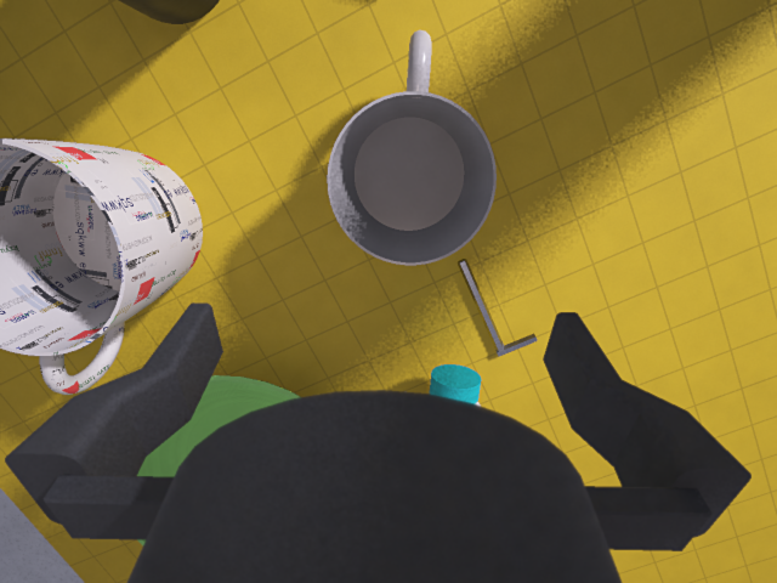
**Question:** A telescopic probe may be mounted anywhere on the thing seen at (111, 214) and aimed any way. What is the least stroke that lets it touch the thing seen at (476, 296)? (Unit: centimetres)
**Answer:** Approx. 16.0 cm

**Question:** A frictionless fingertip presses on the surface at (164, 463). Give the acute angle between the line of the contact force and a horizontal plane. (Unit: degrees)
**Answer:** Approx. 56 degrees

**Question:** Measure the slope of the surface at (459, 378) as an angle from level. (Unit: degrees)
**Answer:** Approx. 90 degrees

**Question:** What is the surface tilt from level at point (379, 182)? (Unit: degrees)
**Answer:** Approx. 0 degrees

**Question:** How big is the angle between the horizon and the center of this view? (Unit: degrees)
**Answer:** Approx. 72 degrees

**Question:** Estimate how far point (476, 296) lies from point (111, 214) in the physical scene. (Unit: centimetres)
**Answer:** Approx. 20.0 cm

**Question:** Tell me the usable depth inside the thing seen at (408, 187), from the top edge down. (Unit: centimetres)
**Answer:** Approx. 6.3 cm

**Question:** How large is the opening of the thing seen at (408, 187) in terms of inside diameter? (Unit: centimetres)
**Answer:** Approx. 7.4 cm

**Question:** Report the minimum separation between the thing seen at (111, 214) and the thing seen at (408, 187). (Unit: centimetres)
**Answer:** Approx. 8.9 cm

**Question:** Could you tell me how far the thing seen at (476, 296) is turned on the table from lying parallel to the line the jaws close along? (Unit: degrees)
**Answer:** Approx. 63 degrees

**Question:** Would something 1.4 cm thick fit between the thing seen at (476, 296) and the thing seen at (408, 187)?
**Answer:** Yes

